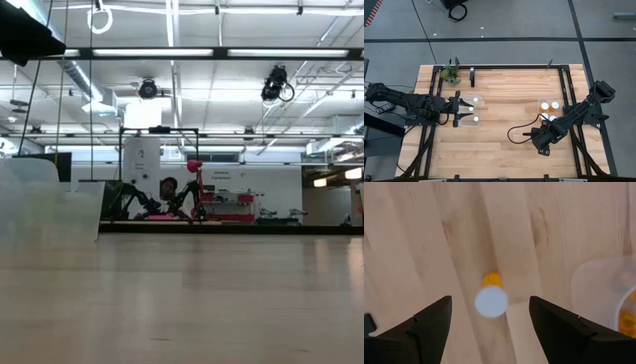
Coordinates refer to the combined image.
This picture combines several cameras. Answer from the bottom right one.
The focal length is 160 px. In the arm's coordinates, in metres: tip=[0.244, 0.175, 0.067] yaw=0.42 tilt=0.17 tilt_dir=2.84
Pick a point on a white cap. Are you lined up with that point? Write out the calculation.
White cap: at (492, 302)
Where the gripper would land: (494, 292)
Gap right in the image ≈ -0.001 m
Gap up in the image ≈ -0.007 m
Image right, in the arm's axes = (cos(yaw), sin(yaw)) = (cos(0.42), sin(0.42)) = (0.913, 0.408)
Image up, in the arm's axes = (-sin(yaw), cos(yaw)) = (-0.408, 0.913)
Move = gap right * image right + gap up * image up = -0.001 * (0.913, 0.408) + (-0.007) * (-0.408, 0.913) = (0.002, -0.007) m
New position = tip + move = (0.244, 0.175) + (0.002, -0.007) = (0.246, 0.168) m
Distance to move = sqrt(0.002^2 + (-0.007)^2) = 0.007 m
Lined up (within 0.02 m)? 0.007 < 0.02, so yes
